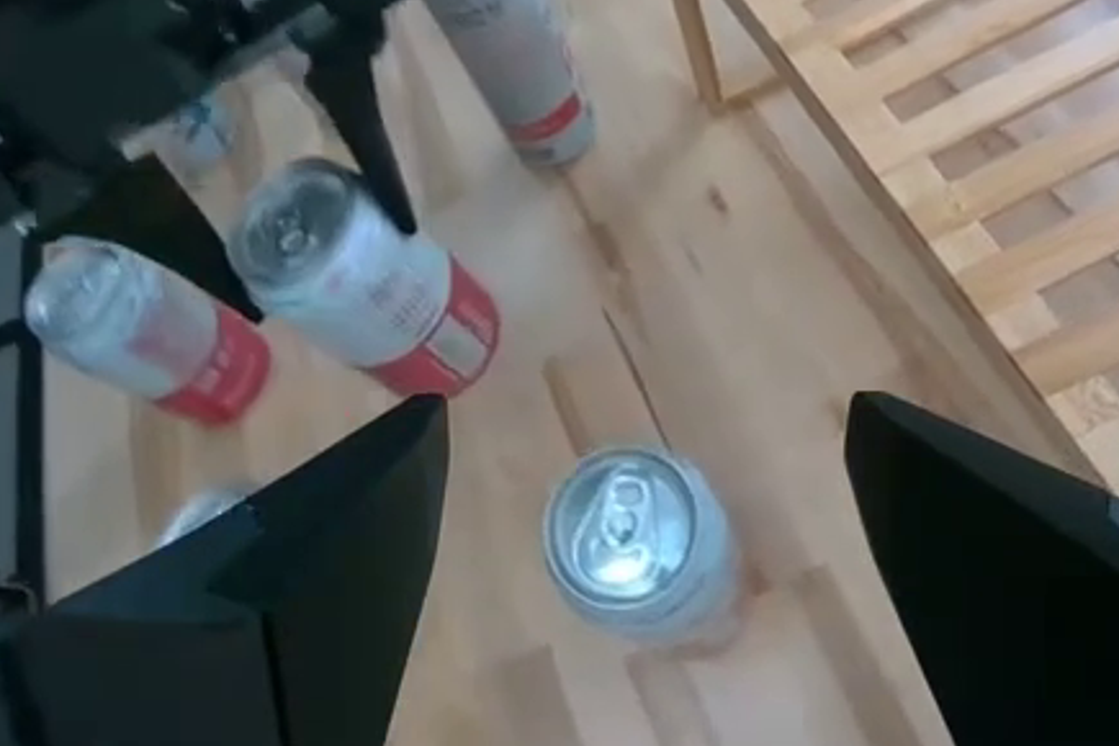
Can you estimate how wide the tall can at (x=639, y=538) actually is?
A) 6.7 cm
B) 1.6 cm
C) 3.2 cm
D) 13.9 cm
A
